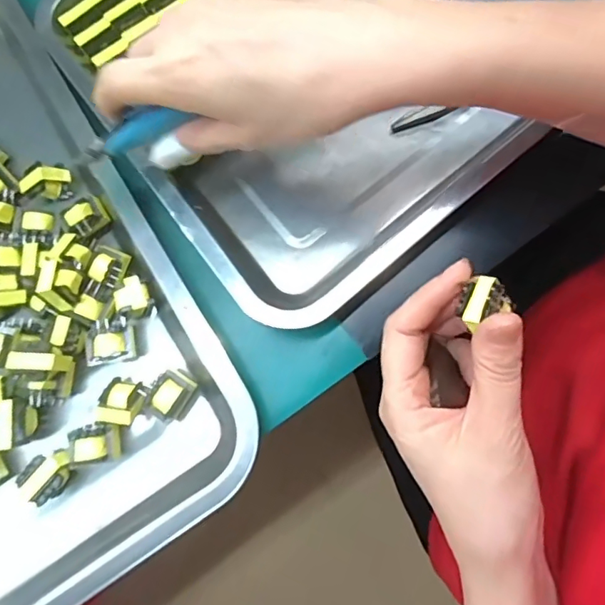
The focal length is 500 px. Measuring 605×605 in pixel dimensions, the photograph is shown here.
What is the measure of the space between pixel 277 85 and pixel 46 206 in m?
0.20

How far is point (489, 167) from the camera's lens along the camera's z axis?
0.926 feet

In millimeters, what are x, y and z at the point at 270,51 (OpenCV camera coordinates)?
(-13, -102, 187)

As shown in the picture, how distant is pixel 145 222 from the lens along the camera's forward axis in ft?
0.99

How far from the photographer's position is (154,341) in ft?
1.04

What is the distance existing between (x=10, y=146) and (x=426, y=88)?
0.28 metres

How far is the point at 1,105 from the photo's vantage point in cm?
33.3

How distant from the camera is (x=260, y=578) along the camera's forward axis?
1398mm

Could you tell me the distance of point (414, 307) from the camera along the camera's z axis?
24.1 centimetres

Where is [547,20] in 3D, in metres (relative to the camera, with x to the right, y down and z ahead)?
(0.107, -0.124, 0.198)

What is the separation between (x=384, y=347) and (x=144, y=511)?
16.3 cm

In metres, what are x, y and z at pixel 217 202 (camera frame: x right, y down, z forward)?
(-0.054, -0.066, 0.313)

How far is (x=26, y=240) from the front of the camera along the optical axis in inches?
11.74

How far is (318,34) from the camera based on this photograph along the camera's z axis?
187mm

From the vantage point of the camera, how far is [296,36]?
0.616 feet

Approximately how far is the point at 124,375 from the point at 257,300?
0.10m

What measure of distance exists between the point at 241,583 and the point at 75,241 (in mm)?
1279

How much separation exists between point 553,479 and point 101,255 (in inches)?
11.66
